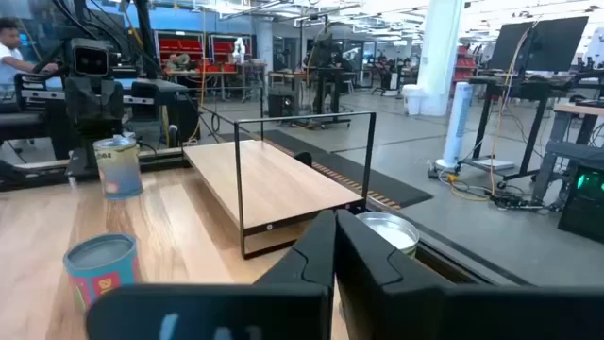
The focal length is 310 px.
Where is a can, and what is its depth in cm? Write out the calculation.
Position in the image: (116, 150)
Edges: (114, 138), (126, 197)
Span in the image = sqrt((126 - 114)^2 + (197 - 138)^2) = 60 px
Physical span: about 10.9 cm
Distance from the camera = focal length * physical span / span in the image = 310 * 10.9 / 60 = 56.3 cm
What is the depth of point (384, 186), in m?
2.70
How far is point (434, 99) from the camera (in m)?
4.34
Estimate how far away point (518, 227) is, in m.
2.10
